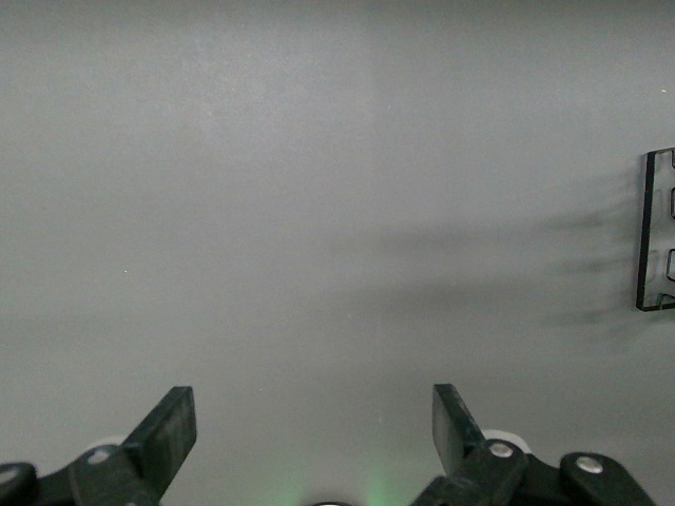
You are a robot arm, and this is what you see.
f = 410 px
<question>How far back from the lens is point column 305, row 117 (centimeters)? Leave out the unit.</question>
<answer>52.0</answer>
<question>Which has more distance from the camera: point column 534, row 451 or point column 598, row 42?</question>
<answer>point column 534, row 451</answer>
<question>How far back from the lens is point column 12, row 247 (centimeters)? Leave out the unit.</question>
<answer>56.7</answer>
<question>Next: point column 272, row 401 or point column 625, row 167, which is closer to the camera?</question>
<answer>point column 625, row 167</answer>
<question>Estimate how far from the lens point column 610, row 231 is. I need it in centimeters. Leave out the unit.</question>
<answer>56.0</answer>
